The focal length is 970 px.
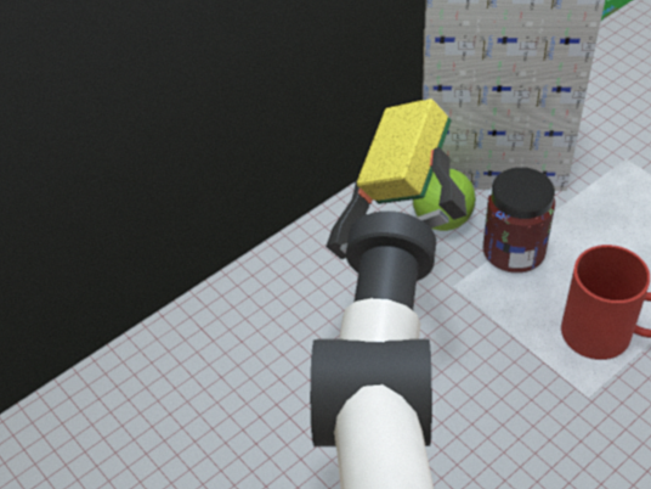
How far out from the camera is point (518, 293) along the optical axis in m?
1.102

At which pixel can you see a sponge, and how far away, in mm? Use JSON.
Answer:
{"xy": [403, 152], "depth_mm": 926}

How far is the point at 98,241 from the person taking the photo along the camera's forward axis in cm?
149.1

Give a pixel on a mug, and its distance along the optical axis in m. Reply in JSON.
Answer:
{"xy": [605, 319], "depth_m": 0.983}

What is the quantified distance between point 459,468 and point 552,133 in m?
0.414

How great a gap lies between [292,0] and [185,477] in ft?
2.568

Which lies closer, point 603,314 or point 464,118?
point 603,314

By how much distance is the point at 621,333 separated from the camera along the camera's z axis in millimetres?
1004

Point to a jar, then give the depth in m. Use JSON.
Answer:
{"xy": [519, 219], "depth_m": 1.053}

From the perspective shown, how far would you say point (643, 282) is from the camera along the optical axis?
3.279 ft

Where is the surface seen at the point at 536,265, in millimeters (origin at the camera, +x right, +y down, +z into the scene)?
(243, 24, 1114)

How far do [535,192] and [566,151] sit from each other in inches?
4.96

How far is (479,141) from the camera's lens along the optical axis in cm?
115.1

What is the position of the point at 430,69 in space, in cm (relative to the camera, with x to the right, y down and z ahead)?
(11.6, -19.2, 107.6)

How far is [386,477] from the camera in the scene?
0.686 meters

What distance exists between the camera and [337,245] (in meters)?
0.932

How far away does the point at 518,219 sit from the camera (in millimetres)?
1053

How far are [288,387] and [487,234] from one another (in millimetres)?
285

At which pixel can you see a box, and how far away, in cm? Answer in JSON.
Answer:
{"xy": [511, 60], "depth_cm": 105.8}
